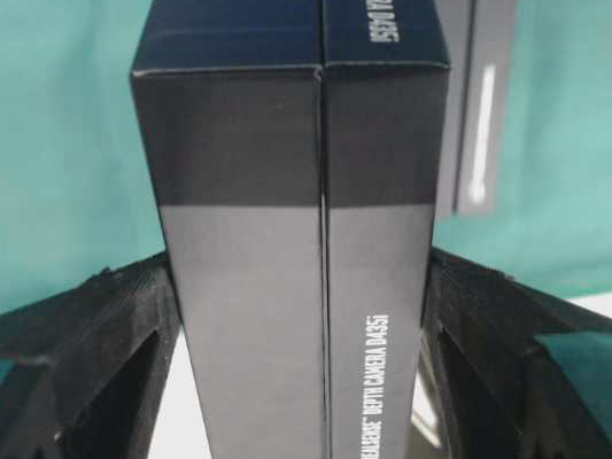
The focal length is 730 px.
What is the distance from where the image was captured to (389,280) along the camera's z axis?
14.7 centimetres

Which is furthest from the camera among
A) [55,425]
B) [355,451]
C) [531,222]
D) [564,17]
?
[531,222]

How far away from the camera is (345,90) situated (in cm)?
12.1

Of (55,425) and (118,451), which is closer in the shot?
(55,425)

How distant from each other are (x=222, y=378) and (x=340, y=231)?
0.049 meters

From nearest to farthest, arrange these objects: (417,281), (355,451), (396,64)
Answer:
(396,64) → (417,281) → (355,451)

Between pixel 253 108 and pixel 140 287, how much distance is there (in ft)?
0.128

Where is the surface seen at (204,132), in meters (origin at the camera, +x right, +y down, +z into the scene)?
(-0.017, -0.017, 0.125)

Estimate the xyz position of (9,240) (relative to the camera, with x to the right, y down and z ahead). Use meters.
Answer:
(-0.190, 0.007, 0.466)

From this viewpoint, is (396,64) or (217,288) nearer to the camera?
(396,64)

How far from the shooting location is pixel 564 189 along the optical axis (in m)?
0.504

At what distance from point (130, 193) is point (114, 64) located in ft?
0.272

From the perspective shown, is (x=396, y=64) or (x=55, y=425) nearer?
(x=55, y=425)

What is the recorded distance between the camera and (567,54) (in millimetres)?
456

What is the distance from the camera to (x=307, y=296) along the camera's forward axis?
0.150m

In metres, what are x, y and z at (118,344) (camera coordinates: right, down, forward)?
(-0.031, 0.019, 0.122)

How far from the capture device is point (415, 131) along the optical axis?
12.6cm

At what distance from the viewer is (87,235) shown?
1.549 ft

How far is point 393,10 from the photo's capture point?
0.129 meters

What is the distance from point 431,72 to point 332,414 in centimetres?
8.8

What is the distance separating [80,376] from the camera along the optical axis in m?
0.106

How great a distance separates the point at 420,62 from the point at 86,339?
0.222 feet

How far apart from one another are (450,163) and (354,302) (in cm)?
24.6
